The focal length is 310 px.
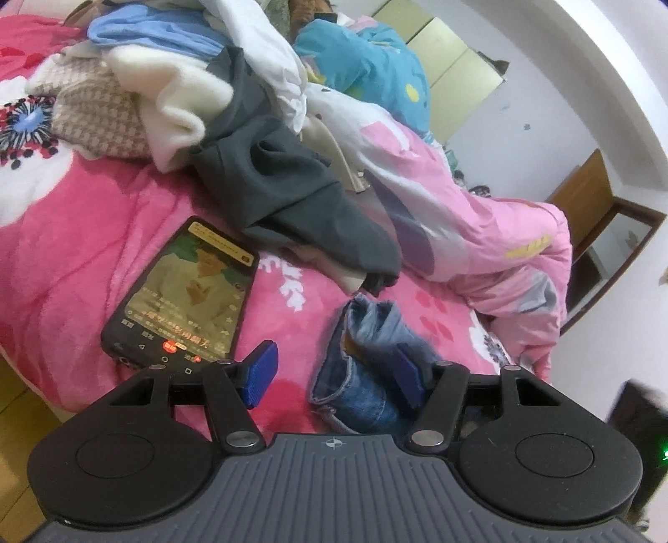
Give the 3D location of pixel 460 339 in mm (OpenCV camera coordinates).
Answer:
(247, 119, 576)

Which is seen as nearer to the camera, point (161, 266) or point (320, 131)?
point (161, 266)

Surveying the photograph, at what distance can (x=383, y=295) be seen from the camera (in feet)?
1.485

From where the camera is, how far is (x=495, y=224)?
1.863 feet

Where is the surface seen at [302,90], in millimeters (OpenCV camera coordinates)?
(-49, -285, 417)

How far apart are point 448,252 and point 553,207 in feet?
1.810

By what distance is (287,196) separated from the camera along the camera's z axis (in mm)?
282

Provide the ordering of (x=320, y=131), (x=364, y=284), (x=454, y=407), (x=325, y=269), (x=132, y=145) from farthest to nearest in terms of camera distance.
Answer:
(x=320, y=131) → (x=364, y=284) → (x=325, y=269) → (x=132, y=145) → (x=454, y=407)

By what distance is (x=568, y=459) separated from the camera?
44mm

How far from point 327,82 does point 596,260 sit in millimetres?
3770

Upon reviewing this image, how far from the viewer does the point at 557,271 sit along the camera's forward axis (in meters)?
0.837

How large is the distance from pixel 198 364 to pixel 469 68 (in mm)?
2401

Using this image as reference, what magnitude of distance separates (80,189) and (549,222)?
946mm

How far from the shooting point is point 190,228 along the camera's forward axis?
9.40 inches

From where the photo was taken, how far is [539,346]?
28.48 inches

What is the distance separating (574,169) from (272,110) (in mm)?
2858

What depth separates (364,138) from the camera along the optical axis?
548 mm

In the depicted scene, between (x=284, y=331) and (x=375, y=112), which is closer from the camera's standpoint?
(x=284, y=331)

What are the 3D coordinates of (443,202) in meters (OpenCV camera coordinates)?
(0.200, -0.139, 0.546)

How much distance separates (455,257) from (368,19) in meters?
0.923

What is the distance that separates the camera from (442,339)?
509mm

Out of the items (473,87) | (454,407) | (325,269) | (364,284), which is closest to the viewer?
(454,407)

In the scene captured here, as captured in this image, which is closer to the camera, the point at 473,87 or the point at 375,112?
the point at 375,112
